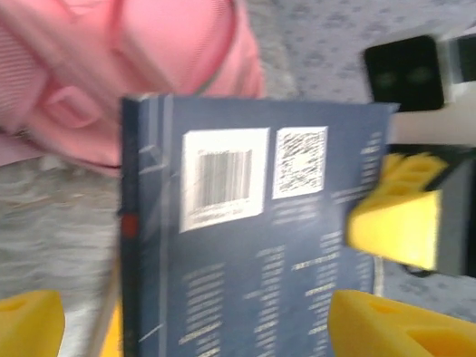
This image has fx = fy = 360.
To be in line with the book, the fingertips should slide 2.3 centimeters right.
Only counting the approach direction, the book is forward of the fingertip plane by 3.2 centimeters.
